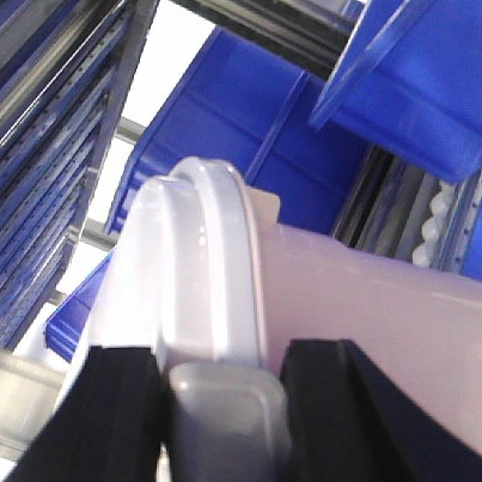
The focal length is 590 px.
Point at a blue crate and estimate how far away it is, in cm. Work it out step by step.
Pixel: (241, 105)
Endpoints: (151, 123), (335, 215)
Apparent size = sqrt((335 - 151)^2 + (215 - 123)^2) = 206 px
True size: about 29.5 cm
Depth = focal length * true size / apparent size = 590 * 29.5 / 206 = 84.5 cm
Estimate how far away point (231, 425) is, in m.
0.093
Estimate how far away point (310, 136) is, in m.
0.863
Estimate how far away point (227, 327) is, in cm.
10.7
